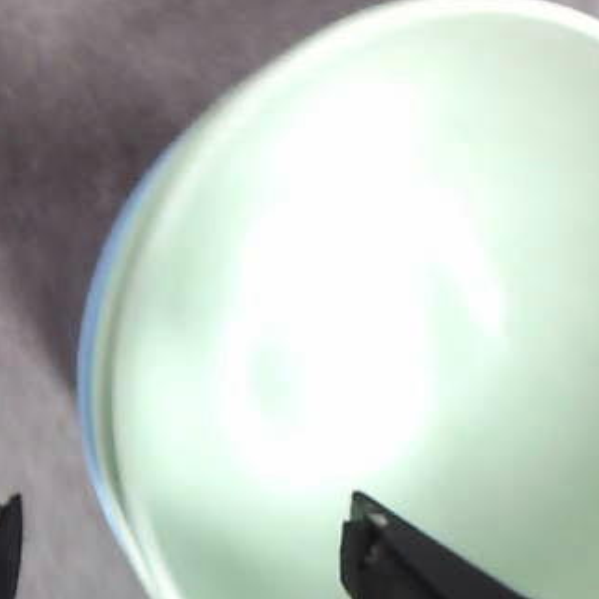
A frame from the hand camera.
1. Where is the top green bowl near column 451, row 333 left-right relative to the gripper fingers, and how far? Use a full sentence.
With respect to the gripper tips, the lateral displacement of the top green bowl near column 451, row 333 is 74 mm to the right.
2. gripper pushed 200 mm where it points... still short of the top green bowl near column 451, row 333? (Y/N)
N
